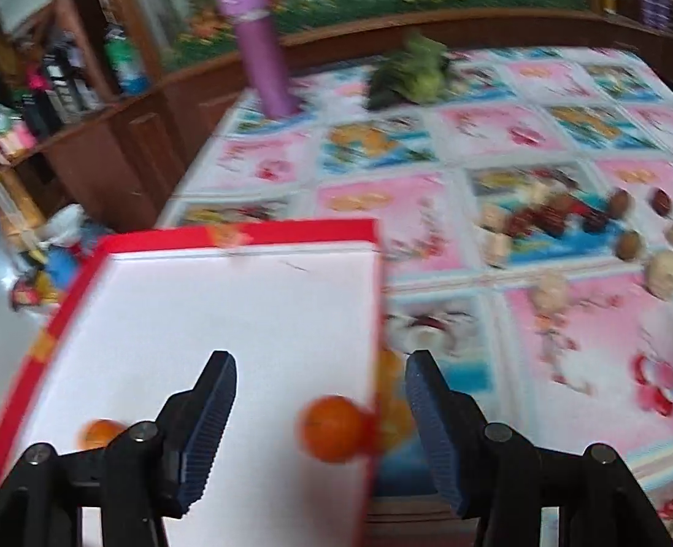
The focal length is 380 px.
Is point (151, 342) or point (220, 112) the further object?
point (220, 112)

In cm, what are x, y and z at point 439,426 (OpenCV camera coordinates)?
(2.5, 3.7, 8.3)

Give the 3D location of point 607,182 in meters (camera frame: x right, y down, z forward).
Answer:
(0.255, -0.083, 0.280)

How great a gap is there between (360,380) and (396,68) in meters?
0.363

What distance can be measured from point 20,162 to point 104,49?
79.9cm

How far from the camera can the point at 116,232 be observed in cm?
152.9

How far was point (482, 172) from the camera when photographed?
0.323m

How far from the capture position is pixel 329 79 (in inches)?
23.38

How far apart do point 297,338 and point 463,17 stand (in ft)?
4.193

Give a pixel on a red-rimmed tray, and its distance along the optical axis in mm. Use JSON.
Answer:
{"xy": [239, 236], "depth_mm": 281}

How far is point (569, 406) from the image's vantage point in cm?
16.6

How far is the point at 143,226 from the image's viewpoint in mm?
1505

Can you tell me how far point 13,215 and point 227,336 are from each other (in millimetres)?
2038

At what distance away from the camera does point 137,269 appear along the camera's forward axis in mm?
306

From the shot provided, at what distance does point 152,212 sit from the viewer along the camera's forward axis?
1.448 m

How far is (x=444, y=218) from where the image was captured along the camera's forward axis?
11.52 inches

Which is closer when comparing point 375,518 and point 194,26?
point 375,518

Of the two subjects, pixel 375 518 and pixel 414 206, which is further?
pixel 414 206
